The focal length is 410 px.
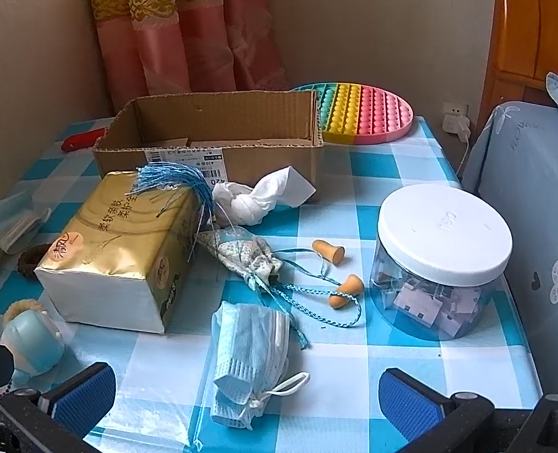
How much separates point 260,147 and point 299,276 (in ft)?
0.405

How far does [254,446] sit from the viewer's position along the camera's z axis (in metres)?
0.216

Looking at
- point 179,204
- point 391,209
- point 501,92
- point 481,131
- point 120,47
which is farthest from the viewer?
point 481,131

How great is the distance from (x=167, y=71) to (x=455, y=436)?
0.672 meters

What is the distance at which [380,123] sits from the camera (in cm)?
52.9

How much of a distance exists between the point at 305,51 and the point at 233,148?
3.031 ft

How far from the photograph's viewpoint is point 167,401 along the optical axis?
24.0cm

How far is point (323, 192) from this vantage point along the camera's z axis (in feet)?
1.383

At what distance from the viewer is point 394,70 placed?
1169mm

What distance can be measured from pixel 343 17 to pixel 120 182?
3.277ft

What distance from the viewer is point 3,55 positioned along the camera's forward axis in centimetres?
42.5

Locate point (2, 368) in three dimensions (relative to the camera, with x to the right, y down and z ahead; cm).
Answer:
(-11.8, 5.8, 13.8)

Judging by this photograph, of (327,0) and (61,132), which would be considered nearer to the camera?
(61,132)

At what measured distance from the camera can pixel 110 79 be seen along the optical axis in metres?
0.708

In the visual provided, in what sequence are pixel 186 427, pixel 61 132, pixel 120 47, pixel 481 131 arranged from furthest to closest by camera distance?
pixel 481 131
pixel 120 47
pixel 61 132
pixel 186 427

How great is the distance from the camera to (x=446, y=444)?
6.5cm

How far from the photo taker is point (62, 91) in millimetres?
582

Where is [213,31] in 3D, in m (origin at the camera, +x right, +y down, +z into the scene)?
(-0.113, -0.361, 0.682)

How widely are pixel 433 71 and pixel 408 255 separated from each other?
1.119m

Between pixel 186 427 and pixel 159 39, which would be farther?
pixel 159 39

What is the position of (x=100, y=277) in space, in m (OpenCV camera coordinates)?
(-0.118, 0.032, 0.252)

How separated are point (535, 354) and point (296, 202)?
0.656 m
